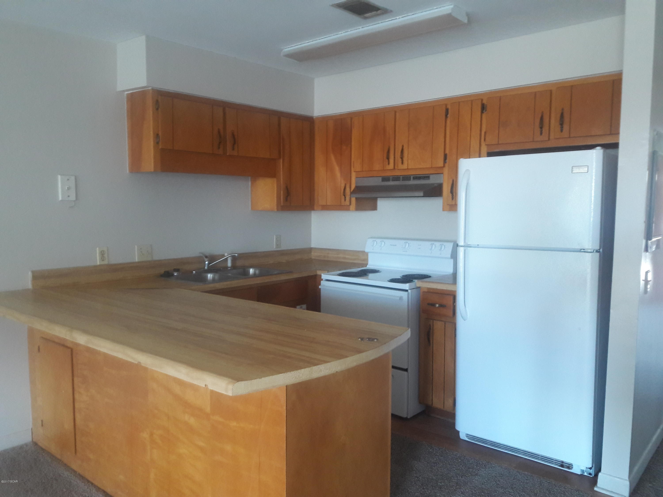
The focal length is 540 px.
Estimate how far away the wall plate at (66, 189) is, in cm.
326.0
